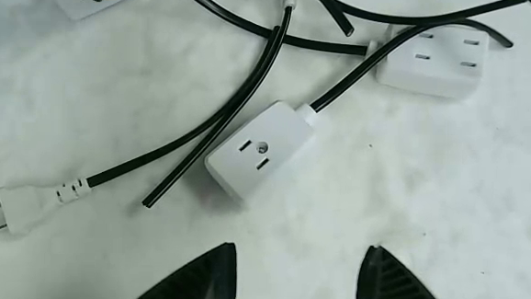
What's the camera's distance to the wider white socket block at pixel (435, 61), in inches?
I'd estimate 7.8 in.

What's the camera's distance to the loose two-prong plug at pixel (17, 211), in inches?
I'd estimate 7.7 in.

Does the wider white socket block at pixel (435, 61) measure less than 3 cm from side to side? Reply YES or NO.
NO

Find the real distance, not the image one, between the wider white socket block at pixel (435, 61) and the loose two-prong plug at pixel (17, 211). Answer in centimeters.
Best guess: 21.0 cm.

